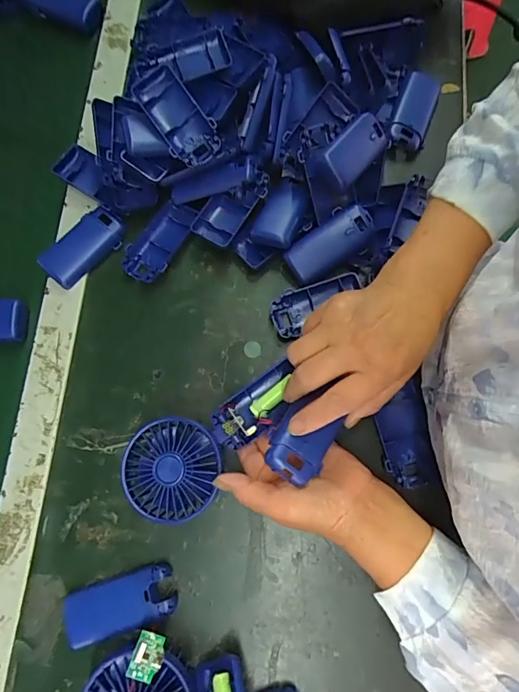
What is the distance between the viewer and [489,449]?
289 millimetres

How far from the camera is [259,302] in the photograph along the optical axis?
446 mm

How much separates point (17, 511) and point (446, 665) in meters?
0.371

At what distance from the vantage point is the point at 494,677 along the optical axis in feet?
0.960

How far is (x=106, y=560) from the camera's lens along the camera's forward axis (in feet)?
1.292

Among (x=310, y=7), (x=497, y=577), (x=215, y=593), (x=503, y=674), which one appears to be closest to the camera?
(x=497, y=577)

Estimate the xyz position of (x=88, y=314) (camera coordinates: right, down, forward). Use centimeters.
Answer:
(-17.5, -3.2, 44.6)

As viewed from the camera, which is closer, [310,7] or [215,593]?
[215,593]

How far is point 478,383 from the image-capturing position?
0.293 meters

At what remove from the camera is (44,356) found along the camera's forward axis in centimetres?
43.0

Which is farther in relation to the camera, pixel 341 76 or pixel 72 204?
pixel 72 204

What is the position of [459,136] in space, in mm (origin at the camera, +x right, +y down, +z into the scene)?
(163, -171, 356)

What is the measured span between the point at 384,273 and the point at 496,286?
80 millimetres

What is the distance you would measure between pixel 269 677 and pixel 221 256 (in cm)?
38.8

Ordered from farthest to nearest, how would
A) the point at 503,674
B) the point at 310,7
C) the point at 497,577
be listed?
the point at 310,7
the point at 503,674
the point at 497,577

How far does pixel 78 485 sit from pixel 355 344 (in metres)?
0.288

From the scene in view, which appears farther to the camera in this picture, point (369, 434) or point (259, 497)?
point (369, 434)

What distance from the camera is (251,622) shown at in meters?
0.382

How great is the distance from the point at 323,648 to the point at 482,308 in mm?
312

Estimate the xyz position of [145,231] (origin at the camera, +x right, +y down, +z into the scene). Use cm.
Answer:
(-11.8, -11.8, 45.0)

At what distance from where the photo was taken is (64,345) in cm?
43.4

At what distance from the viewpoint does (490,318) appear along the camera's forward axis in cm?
28.6

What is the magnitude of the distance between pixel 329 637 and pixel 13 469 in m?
0.322
